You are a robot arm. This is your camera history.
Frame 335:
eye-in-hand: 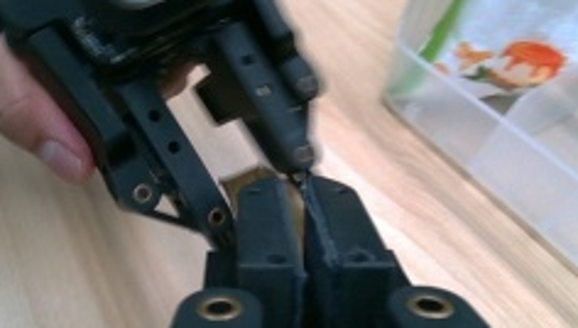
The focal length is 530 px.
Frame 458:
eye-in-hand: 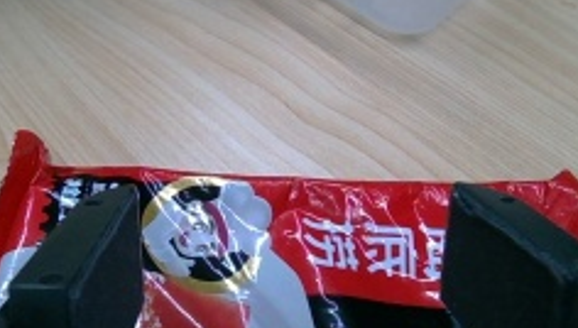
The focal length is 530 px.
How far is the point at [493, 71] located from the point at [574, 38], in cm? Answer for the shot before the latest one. 4.6
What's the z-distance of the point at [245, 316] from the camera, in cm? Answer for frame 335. 6.7
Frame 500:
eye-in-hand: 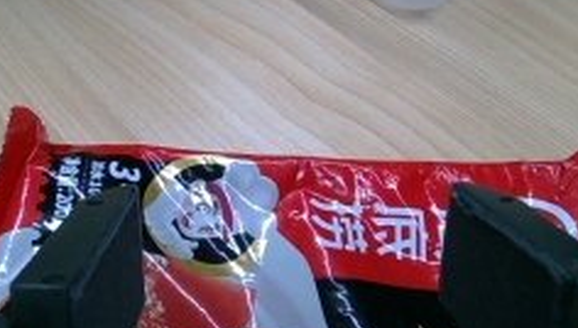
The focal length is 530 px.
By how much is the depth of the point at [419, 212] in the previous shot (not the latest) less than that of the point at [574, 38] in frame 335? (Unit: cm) 13.3
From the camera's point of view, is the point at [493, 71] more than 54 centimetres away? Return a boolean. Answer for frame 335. false
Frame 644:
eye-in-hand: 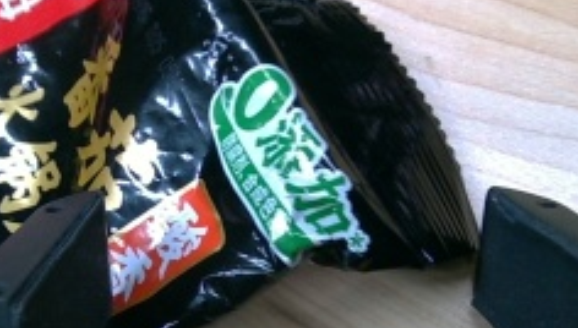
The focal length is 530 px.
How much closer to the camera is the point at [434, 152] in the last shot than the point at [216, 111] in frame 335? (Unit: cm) 9.2
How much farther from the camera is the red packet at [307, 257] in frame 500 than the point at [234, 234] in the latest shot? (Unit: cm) 5.2
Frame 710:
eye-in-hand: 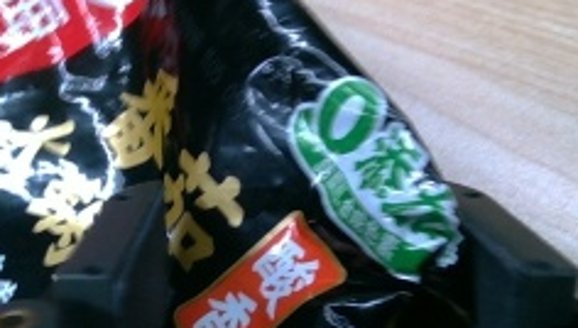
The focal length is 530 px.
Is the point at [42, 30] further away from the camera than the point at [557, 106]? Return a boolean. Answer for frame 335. false
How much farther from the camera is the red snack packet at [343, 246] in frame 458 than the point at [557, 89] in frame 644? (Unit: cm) 4.9
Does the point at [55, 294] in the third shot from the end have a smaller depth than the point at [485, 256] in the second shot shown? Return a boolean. true
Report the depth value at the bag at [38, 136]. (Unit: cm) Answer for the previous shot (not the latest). 10.2
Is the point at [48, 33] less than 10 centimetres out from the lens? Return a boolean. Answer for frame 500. false
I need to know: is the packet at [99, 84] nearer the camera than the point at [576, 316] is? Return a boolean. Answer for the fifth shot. false
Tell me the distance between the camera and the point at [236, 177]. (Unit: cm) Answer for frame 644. 8.9
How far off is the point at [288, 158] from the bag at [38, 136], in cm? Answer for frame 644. 5.2
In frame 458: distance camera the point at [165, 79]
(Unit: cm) 23.8
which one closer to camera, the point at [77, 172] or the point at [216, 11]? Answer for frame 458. point at [77, 172]
